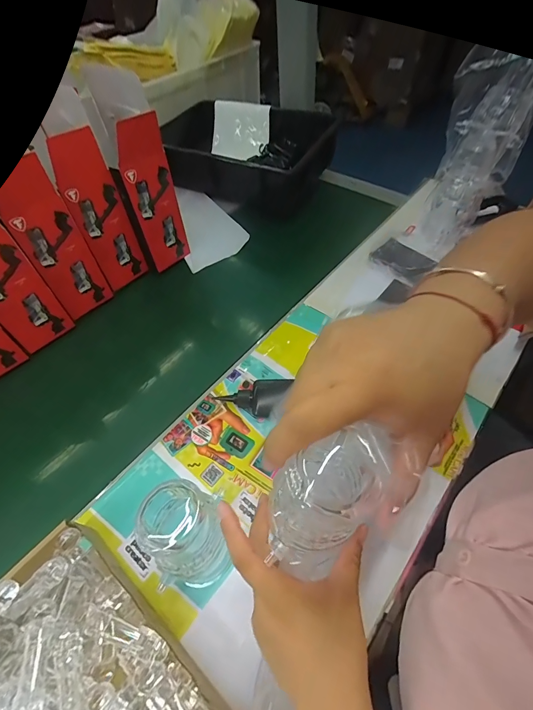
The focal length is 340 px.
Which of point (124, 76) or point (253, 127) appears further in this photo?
point (253, 127)

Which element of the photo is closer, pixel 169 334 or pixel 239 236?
pixel 239 236

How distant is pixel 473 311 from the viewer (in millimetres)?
199

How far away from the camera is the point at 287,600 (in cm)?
23.1

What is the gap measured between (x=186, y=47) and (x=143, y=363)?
0.826 metres

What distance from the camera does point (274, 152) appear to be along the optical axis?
758mm

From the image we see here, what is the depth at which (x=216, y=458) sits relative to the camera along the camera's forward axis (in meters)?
0.452

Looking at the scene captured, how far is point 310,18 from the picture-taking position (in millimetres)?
683

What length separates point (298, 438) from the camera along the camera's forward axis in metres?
0.165

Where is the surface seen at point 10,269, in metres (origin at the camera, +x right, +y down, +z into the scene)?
(-0.368, -0.123, 0.488)

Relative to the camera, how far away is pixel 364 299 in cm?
62.1

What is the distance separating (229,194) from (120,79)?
1.015 feet

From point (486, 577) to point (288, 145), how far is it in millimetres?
832

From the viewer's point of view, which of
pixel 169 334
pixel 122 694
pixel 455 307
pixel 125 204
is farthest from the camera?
pixel 169 334

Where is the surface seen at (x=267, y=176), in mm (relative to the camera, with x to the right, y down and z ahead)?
(1, -361, 683)

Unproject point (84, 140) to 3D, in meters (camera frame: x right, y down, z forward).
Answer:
(-0.263, -0.311, 0.489)

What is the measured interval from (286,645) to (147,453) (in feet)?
0.984

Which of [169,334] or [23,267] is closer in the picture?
[23,267]

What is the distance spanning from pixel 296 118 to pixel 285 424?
839 millimetres

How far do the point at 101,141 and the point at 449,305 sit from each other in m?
0.692

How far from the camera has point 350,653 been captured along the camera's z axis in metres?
0.228

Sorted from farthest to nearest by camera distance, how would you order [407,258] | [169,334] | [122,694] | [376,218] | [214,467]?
[376,218] → [169,334] → [407,258] → [214,467] → [122,694]

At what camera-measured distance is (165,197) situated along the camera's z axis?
0.598 m
